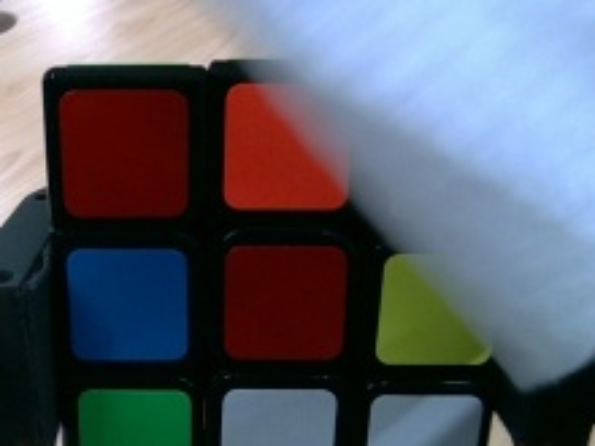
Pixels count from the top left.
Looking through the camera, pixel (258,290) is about 7.7 centimetres away.
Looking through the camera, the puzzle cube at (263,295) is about 7.8 centimetres away.
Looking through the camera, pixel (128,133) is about 7.1 centimetres away.
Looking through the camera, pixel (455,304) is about 8.0 centimetres away.
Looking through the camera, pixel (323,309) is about 7.9 centimetres away.
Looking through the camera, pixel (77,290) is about 7.4 centimetres away.
